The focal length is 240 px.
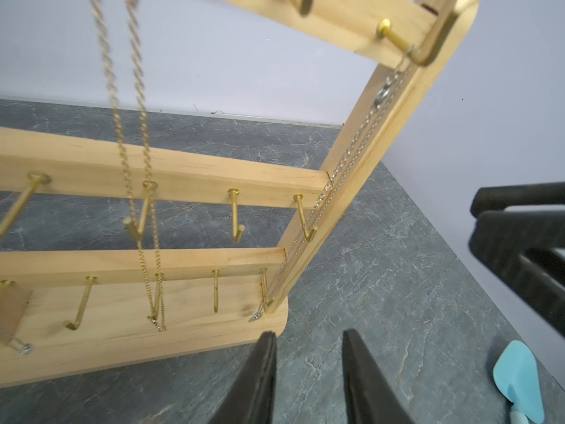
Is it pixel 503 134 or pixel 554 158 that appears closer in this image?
pixel 554 158

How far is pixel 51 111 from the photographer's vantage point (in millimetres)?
366

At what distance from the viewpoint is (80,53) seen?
39.0cm

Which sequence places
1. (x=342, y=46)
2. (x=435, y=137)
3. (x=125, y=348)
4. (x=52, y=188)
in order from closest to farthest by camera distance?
(x=342, y=46) → (x=52, y=188) → (x=125, y=348) → (x=435, y=137)

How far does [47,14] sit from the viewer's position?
1.150ft

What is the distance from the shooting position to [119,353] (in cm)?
21.4

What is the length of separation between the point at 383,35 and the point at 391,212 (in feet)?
1.419

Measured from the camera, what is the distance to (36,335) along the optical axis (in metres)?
0.208

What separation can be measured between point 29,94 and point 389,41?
1.678ft

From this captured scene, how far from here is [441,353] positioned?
0.308 meters

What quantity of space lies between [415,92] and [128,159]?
0.442 feet

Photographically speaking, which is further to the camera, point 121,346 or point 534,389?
point 534,389

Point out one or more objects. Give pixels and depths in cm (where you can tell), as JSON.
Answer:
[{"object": "thin silver necklace", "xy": [339, 173]}, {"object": "grey stone worktop", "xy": [385, 294], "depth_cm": 34.1}, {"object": "gold rope necklace", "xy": [144, 146]}]

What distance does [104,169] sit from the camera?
11.5 cm

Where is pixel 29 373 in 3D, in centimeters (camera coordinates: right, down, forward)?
(-18.8, 11.3, 19.9)

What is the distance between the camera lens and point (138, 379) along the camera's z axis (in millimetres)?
216

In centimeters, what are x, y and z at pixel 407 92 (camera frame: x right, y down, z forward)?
(5.6, -5.0, 10.1)

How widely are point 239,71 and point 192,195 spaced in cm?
43.4
